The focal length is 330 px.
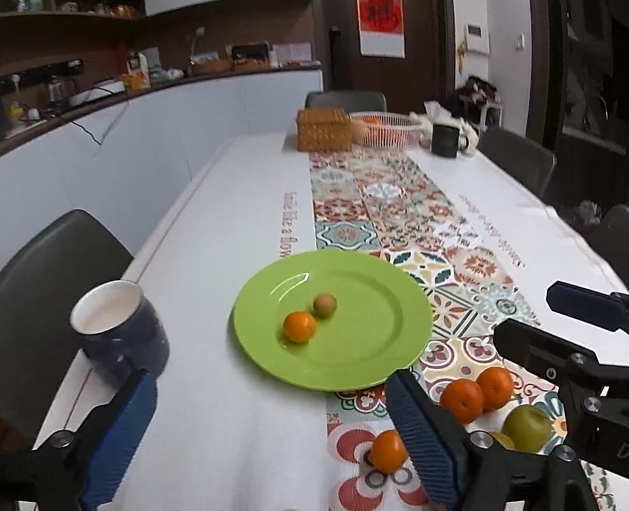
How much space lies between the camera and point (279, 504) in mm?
197

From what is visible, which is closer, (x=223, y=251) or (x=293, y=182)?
(x=223, y=251)

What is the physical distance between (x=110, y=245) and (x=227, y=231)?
0.209m

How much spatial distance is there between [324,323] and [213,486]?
208 millimetres

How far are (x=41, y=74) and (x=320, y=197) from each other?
4.888 feet

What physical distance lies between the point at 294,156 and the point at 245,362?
710 millimetres

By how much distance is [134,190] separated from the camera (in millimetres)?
1292

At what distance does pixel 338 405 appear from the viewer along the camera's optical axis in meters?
0.278

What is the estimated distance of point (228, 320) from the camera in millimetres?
371

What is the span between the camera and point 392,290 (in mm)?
393

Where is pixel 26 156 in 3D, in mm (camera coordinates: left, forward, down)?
(805, 644, -314)

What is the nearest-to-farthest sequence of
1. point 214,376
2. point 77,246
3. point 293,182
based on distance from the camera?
1. point 214,376
2. point 77,246
3. point 293,182

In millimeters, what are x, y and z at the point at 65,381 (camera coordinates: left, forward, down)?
(279, 274, 139)

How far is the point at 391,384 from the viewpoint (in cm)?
11.3

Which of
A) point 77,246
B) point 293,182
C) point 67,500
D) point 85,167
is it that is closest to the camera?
point 67,500

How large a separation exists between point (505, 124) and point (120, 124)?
7.436 ft

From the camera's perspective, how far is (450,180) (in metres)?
0.763

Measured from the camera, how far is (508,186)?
76.8 cm

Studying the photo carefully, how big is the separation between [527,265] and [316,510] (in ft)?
1.560

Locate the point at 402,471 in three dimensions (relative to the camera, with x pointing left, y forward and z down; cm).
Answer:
(-7.8, 22.1, 17.2)

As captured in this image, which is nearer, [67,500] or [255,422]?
[67,500]

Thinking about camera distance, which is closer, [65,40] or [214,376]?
[214,376]

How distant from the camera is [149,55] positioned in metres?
1.793
